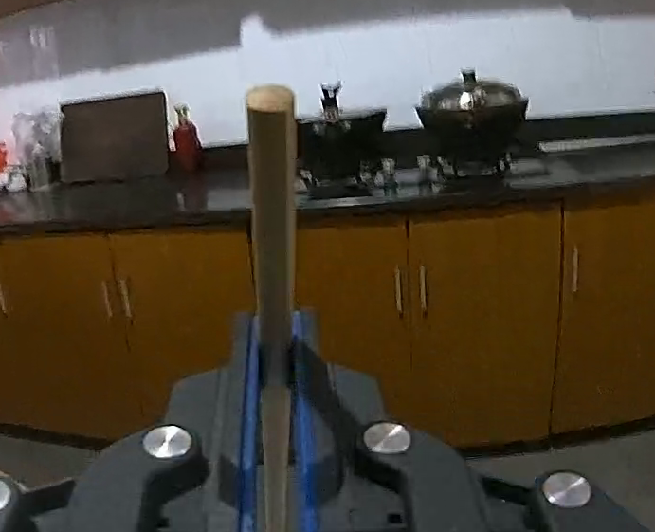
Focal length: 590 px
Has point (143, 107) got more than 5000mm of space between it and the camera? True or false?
False.
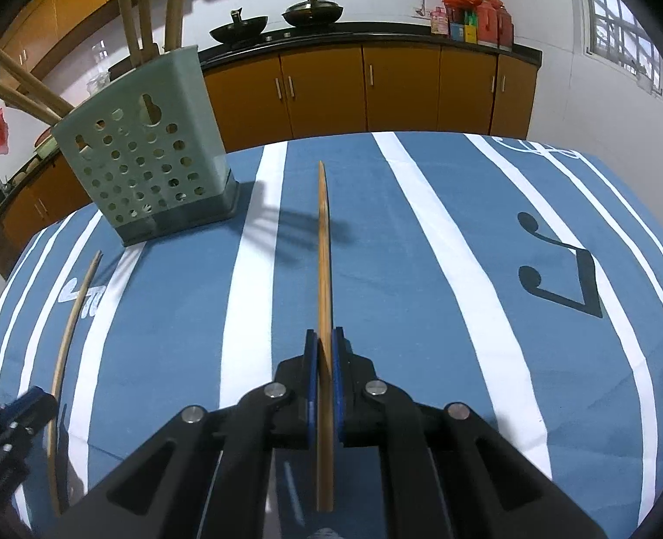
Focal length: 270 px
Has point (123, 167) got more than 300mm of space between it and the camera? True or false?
False.
